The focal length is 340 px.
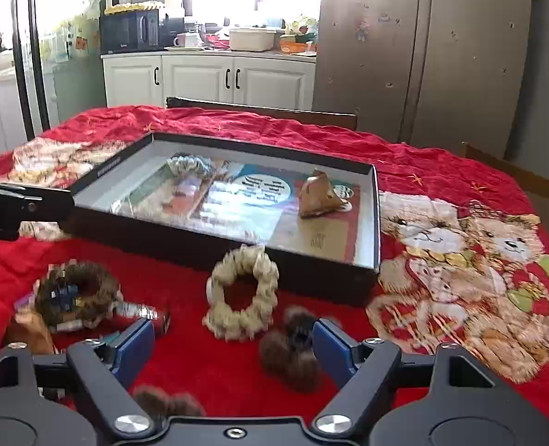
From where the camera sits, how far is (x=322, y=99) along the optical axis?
1412mm

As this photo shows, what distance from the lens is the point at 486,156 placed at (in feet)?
2.214

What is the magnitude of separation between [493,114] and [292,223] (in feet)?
4.474

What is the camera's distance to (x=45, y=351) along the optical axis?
18.2 cm

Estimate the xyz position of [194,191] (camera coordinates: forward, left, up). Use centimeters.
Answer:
(40.3, 9.5, 3.9)

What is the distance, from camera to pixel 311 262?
260mm

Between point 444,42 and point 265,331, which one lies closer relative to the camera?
point 265,331

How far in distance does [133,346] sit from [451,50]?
1.509 m

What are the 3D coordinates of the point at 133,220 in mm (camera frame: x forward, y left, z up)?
(284, 123, 3)

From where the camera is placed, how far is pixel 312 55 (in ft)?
5.485

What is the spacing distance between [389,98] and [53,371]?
148.2 centimetres

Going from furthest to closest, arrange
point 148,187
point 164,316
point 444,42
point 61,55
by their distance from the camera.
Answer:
point 61,55 > point 444,42 > point 148,187 > point 164,316

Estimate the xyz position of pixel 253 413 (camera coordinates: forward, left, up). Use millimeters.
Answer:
(190, 11, -118)

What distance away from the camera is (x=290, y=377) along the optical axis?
0.204 meters

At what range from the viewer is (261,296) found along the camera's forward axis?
238 mm

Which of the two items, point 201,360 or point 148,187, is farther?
point 148,187

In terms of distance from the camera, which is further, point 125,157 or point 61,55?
point 61,55

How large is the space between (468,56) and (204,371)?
1.493 m

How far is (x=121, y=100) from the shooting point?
198.9 centimetres

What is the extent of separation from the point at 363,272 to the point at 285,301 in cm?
6.7

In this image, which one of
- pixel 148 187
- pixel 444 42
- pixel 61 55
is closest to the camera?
pixel 148 187

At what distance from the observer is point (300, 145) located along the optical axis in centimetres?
56.5

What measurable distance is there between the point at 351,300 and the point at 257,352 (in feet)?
0.293
